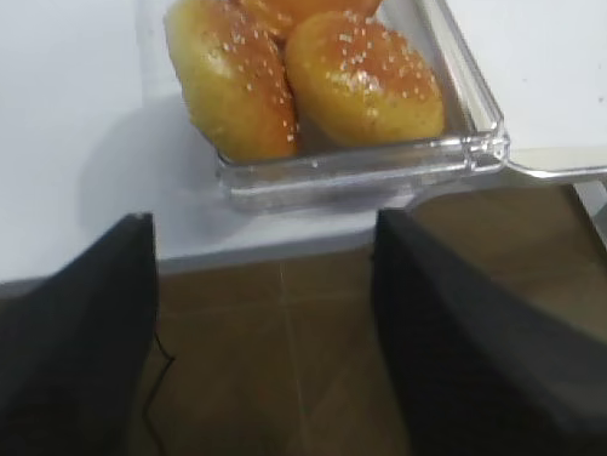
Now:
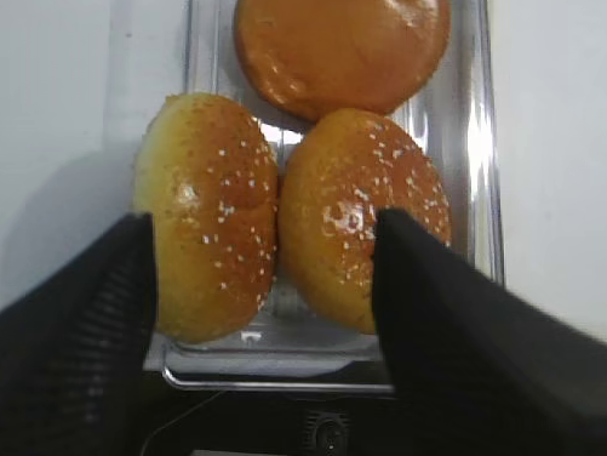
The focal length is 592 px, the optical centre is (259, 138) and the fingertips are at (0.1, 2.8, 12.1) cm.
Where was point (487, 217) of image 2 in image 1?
[468, 74]
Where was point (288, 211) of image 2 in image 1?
[293, 63]
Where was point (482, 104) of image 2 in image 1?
[439, 12]
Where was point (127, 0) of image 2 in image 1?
[146, 12]
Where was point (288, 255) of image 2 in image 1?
[301, 92]
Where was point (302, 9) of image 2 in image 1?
out of view
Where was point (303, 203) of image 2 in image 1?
[302, 52]
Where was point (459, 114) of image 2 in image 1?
[423, 25]
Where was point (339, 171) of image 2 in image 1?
[325, 28]
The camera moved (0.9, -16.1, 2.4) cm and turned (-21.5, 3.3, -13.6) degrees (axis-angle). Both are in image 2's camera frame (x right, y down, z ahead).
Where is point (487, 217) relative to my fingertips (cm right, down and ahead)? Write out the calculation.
In image 1: (468, 74)
Lens distortion: small
With the camera's turn undone = (468, 74) rotated by (21.5, -3.3, 13.6) degrees = (487, -111)
Shift in y = -111 - 217 = -328 px
Pixels from centre = -111 - 138 = -249 px
Depth = (focal length * move down - pixels from centre * move ahead) / shift = (592 * (-16.1) - (-249) * 2.4) / (-328) = (-9531.2 - (-597.6)) / (-328) = -8933.6 / (-328) = 27.2 cm
Right of the camera = (x - centre x) * depth / focal length = (487 - 259) * 27.2 / 592 = 10.5 cm
Down from the camera = (y - centre y) * depth / focal length = (217 - 138) * 27.2 / 592 = 3.6 cm
Offset = (right, down, depth) - fingertips = (10.5, 3.6, 27.2) - (0.1, 2.8, 12.1) = (10.4, 0.8, 15.1) cm
If I closed now, would that point be between the fingertips? no
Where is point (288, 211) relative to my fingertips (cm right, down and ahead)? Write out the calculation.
In image 1: (293, 63)
Lens distortion: small
With the camera's turn undone = (293, 63) rotated by (21.5, -3.3, 13.6) degrees = (308, -176)
Shift in y = -176 - 211 = -387 px
Pixels from centre = -176 - 138 = -314 px
Depth = (focal length * move down - pixels from centre * move ahead) / shift = (592 * (-16.1) - (-314) * 2.4) / (-387) = (-9531.2 - (-753.6)) / (-387) = -8777.6 / (-387) = 22.7 cm
Right of the camera = (x - centre x) * depth / focal length = (288 - 259) * 22.7 / 592 = 1.1 cm
Down from the camera = (y - centre y) * depth / focal length = (211 - 138) * 22.7 / 592 = 2.8 cm
Offset = (right, down, depth) - fingertips = (1.1, 2.8, 22.7) - (0.1, 2.8, 12.1) = (1.0, 0.0, 10.6) cm
If I closed now, would that point be between the fingertips? no
